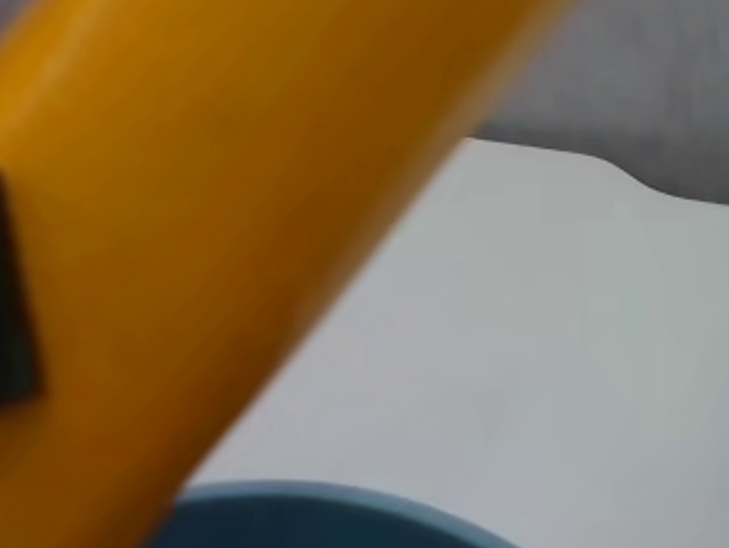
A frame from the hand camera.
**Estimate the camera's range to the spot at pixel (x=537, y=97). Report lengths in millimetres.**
Looking through the camera, the spot at pixel (x=537, y=97) is about 600 mm away.

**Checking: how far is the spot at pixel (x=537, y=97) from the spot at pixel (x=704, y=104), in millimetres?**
The distance of the spot at pixel (x=537, y=97) from the spot at pixel (x=704, y=104) is about 76 mm.

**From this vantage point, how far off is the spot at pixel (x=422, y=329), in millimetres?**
From the viewpoint of this photo, the spot at pixel (x=422, y=329) is 511 mm away.

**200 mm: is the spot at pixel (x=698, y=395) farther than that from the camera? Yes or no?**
yes

